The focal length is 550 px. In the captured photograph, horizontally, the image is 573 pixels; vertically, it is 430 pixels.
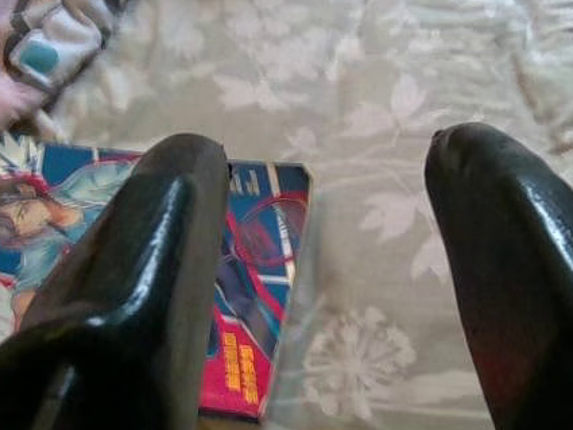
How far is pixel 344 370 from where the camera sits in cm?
27.7

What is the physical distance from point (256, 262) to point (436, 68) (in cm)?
22.1

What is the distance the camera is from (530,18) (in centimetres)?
44.3

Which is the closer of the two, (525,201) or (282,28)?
(525,201)

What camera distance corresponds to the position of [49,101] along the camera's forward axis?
0.403 metres

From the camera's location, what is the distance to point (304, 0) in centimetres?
47.1

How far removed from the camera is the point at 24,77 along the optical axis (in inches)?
15.52

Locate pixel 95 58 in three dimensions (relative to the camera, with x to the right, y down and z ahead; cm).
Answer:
(-14.9, -12.2, 43.1)

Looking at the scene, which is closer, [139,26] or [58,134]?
[58,134]

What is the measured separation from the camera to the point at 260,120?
38.5 cm

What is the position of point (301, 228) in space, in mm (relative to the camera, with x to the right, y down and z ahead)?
(9, 8, 314)

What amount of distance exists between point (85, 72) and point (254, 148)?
6.13 inches

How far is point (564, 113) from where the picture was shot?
37.4 centimetres

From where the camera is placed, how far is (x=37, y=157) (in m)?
0.359

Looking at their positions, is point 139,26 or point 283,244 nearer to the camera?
point 283,244

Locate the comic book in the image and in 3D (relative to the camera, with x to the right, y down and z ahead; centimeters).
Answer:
[47,228], at (-13.9, 0.8, 32.6)

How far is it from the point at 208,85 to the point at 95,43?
0.324 ft
